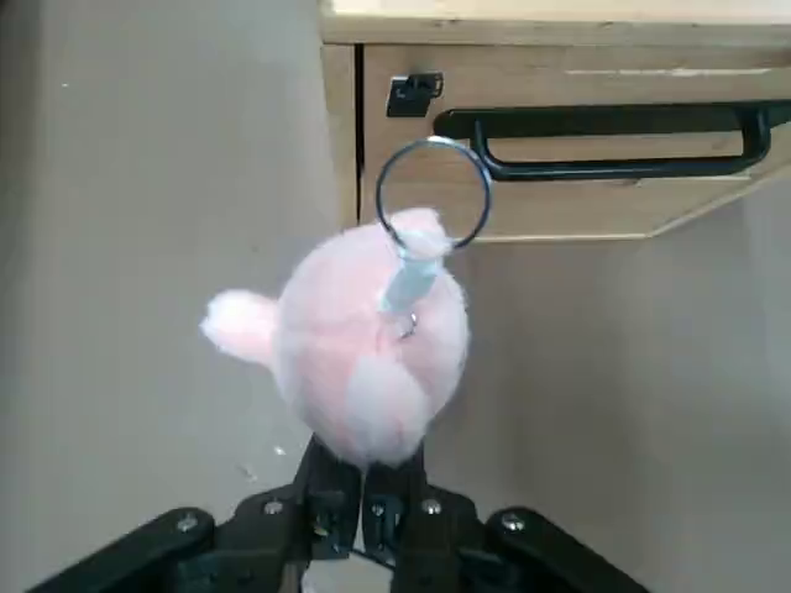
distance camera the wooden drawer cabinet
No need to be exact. roughly 22 centimeters
